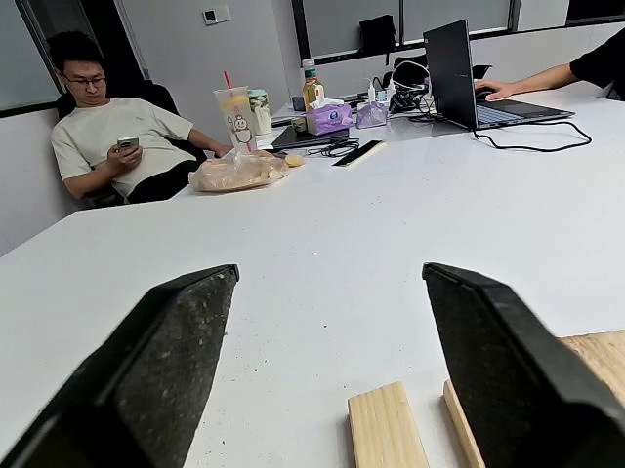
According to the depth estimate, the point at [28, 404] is 22.2 cm from the camera.
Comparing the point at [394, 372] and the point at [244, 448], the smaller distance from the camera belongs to the point at [244, 448].
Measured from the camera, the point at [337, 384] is 20.7 cm away.
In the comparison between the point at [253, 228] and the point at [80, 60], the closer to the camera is the point at [253, 228].
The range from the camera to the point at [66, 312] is 32.0 cm.
